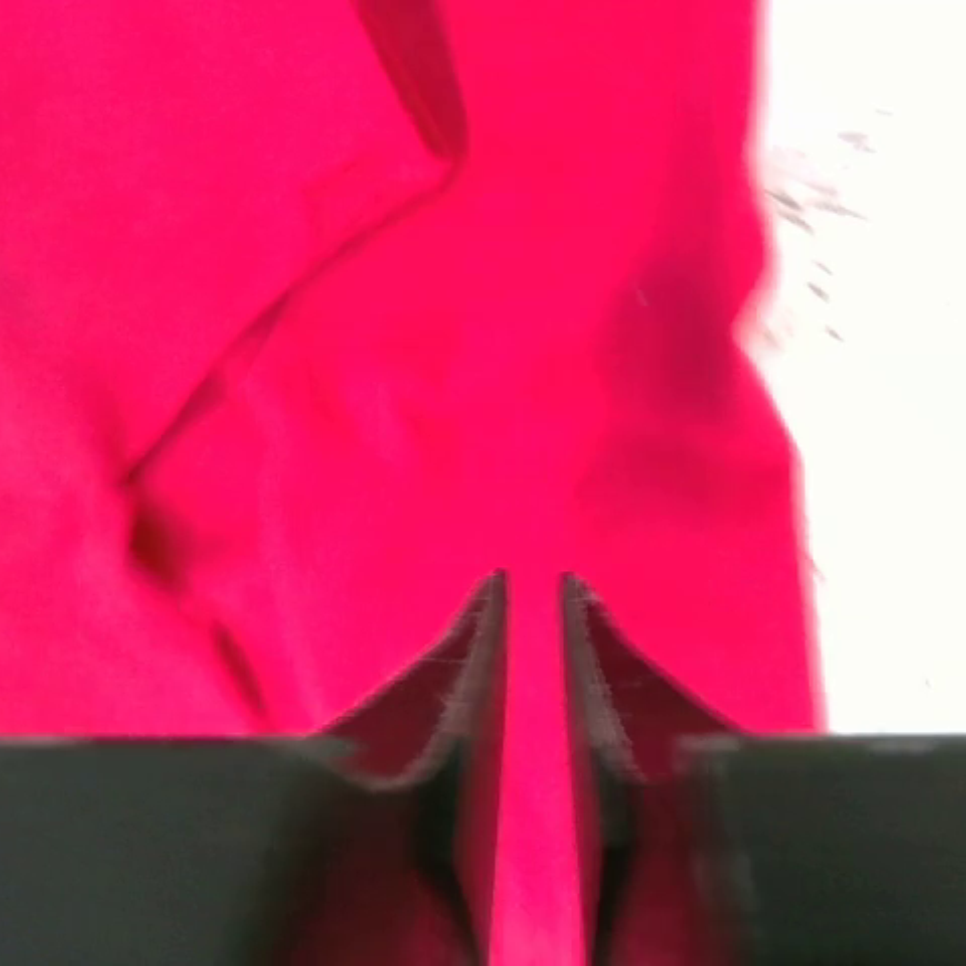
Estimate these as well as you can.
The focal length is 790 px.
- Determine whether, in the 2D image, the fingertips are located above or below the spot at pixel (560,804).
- above
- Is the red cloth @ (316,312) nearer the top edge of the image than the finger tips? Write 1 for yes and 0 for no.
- 1
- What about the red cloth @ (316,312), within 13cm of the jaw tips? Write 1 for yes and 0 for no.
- 1
